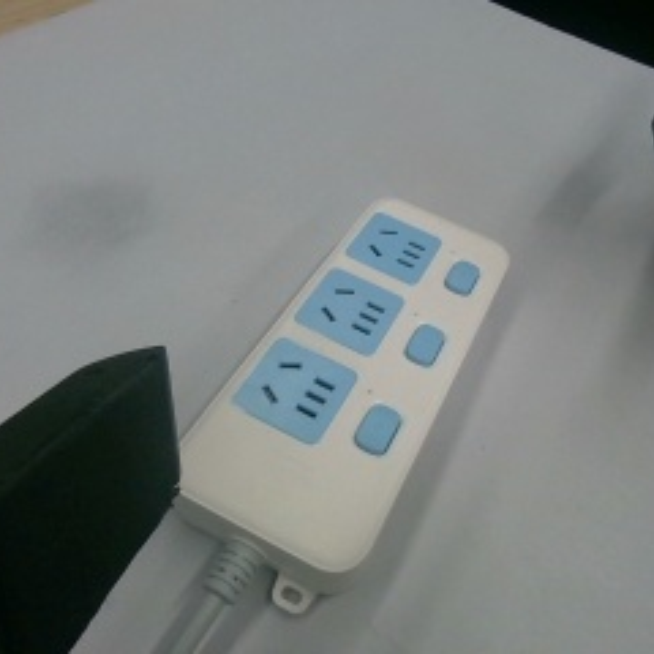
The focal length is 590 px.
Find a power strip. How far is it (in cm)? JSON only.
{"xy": [301, 442], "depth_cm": 19.9}
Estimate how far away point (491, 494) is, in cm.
23.0
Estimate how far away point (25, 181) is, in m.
0.290
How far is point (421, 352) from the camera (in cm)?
22.6
